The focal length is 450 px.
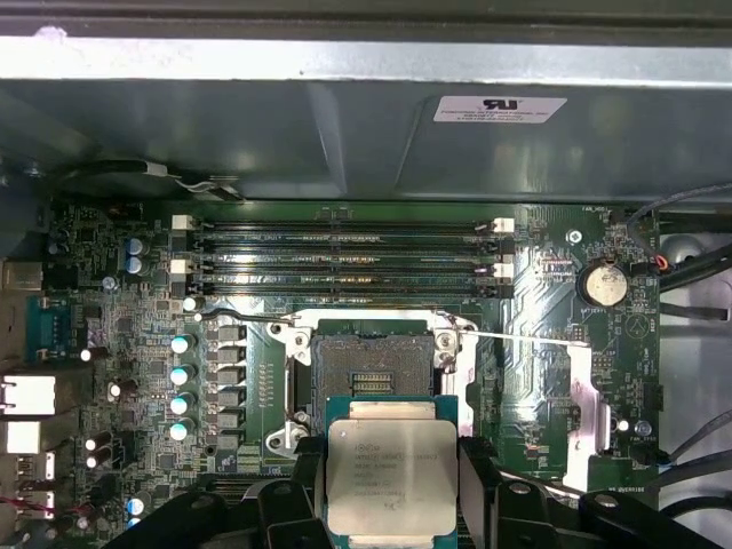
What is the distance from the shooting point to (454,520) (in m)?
0.144

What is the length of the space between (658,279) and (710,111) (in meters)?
0.139

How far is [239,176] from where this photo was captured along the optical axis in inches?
7.83

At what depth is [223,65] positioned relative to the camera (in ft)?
0.244

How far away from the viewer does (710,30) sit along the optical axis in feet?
0.246

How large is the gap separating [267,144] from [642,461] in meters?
0.229

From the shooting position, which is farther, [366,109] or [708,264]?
[708,264]

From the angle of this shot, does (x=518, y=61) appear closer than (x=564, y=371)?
Yes

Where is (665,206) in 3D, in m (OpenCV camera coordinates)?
(0.154, -0.038, 0.231)

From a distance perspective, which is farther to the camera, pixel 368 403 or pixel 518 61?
pixel 368 403

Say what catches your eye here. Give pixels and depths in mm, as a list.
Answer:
- open socket (373, 368): 220 mm
- grey case wall (342, 138): 139 mm
- thin lever (522, 337): 224 mm

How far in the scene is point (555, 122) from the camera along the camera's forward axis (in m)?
0.122

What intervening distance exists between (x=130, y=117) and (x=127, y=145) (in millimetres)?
33

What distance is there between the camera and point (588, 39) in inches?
2.96

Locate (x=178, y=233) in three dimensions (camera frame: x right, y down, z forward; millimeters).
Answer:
(-88, -22, 211)

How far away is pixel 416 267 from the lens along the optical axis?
0.223 meters

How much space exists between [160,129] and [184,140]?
1.1 cm

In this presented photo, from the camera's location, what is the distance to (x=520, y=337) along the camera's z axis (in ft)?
0.734
